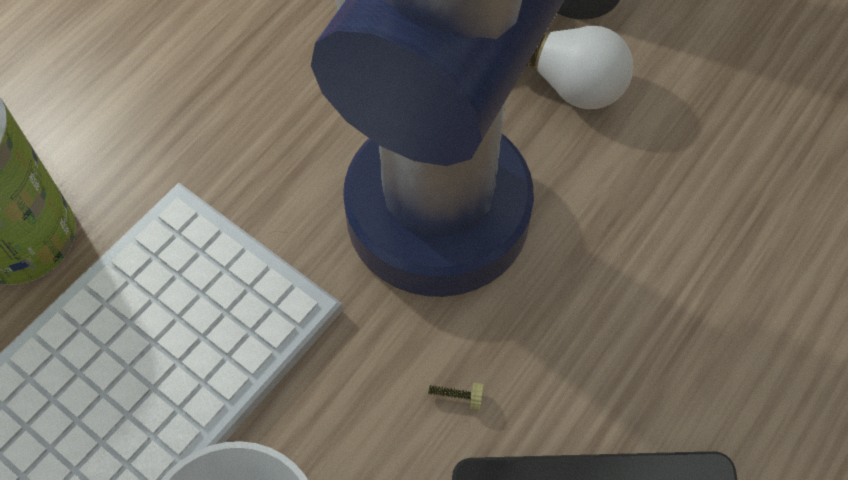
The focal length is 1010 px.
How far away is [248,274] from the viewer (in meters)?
0.577

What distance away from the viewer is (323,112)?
650mm

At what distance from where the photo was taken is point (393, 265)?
563 mm

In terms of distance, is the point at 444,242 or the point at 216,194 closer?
the point at 444,242

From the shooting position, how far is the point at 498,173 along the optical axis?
23.12 inches

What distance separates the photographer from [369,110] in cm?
45.5

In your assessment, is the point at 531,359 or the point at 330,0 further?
the point at 330,0

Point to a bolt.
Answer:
(463, 394)

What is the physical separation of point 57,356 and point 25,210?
0.083m

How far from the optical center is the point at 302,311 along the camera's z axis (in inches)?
22.30

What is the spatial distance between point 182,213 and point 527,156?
0.704 ft

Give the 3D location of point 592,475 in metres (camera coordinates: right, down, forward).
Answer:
(0.089, 0.124, 0.532)

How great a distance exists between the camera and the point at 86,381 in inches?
21.67

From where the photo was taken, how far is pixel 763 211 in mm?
615

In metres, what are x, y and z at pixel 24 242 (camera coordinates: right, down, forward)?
(-0.221, 0.001, 0.557)

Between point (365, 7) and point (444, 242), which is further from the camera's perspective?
point (444, 242)

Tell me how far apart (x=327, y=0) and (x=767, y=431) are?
0.397 m

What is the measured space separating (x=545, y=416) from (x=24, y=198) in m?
0.305
